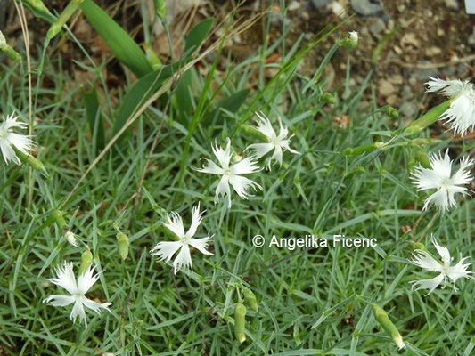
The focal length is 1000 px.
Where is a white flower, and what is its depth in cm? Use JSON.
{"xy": [182, 241], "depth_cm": 39.9}
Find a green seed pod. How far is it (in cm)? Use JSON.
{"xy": [388, 325], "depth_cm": 38.5}
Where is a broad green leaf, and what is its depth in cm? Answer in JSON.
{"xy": [143, 93], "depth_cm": 47.8}
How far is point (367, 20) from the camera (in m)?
0.608
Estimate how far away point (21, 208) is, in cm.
49.2
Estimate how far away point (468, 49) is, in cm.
60.9
